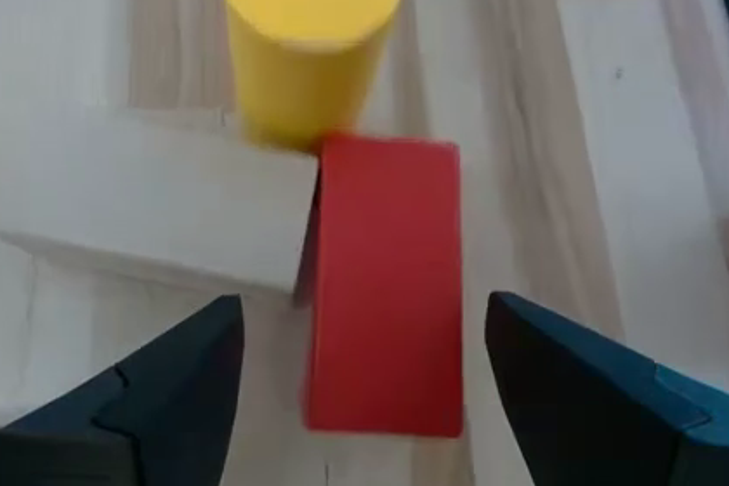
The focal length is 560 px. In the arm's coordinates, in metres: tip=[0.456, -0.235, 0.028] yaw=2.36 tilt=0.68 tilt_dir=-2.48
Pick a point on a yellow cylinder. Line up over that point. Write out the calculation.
Yellow cylinder: at (311, 19)
Going straight down, the gripper lands at: (365, 320)
Gap right in the image ≈ -0.013 m
Gap up in the image ≈ 0.043 m
Image right, in the arm's axes = (cos(yaw), sin(yaw)) = (cos(2.36), sin(2.36)) = (-0.710, 0.704)
Image up, in the arm's axes = (-sin(yaw), cos(yaw)) = (-0.704, -0.710)
Move = gap right × image right + gap up × image up = -0.013 × (-0.710, 0.704) + 0.043 × (-0.704, -0.710) = (-0.021, -0.040) m
Goal = tip + move = (0.456, -0.235) + (-0.021, -0.040) = (0.435, -0.275) m
Length of the move = √((-0.021)² + (-0.040)²) = 0.045 m
Lined up already (within 0.02 m)? 0.045 ≥ 0.02, so no
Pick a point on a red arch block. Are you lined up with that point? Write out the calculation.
Red arch block: at (386, 283)
Going straight down, the gripper lands at: (365, 320)
Gap right in the image ≈ 0.004 m
Gap up in the image ≈ 0.007 m
Image right, in the arm's axes = (cos(yaw), sin(yaw)) = (cos(2.36), sin(2.36)) = (-0.710, 0.704)
Image up, in the arm's axes = (-sin(yaw), cos(yaw)) = (-0.704, -0.710)
Move = gap right × image right + gap up × image up = 0.004 × (-0.710, 0.704) + 0.007 × (-0.704, -0.710) = (-0.008, -0.002) m
Goal = tip + move = (0.456, -0.235) + (-0.008, -0.002) = (0.448, -0.237) m
Length of the move = √((-0.008)² + (-0.002)²) = 0.008 m
Lined up (within 0.02 m)? 0.008 < 0.02, so yes
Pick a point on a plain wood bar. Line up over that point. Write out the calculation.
Plain wood bar: at (155, 217)
Going straight down, the gripper lands at: (365, 320)
Gap right in the image ≈ -0.042 m
Gap up in the image ≈ 0.021 m
Image right, in the arm's axes = (cos(yaw), sin(yaw)) = (cos(2.36), sin(2.36)) = (-0.710, 0.704)
Image up, in the arm's axes = (-sin(yaw), cos(yaw)) = (-0.704, -0.710)
Move = gap right × image right + gap up × image up = -0.042 × (-0.710, 0.704) + 0.021 × (-0.704, -0.710) = (0.015, -0.044) m
Goal = tip + move = (0.456, -0.235) + (0.015, -0.044) = (0.471, -0.279) m
Length of the move = √(0.015² + (-0.044)²) = 0.046 m
Lined up already (within 0.02 m)? 0.046 ≥ 0.02, so no
